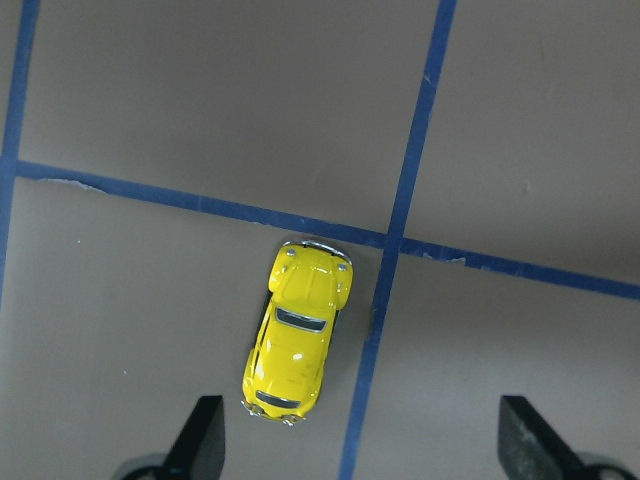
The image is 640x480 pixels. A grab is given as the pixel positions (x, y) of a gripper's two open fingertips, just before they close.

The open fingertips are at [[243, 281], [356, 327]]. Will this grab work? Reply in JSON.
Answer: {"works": true}

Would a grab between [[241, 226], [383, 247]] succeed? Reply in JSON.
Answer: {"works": false, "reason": "slips"}

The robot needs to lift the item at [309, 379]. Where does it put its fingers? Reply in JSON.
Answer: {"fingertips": [[244, 317], [347, 344]]}

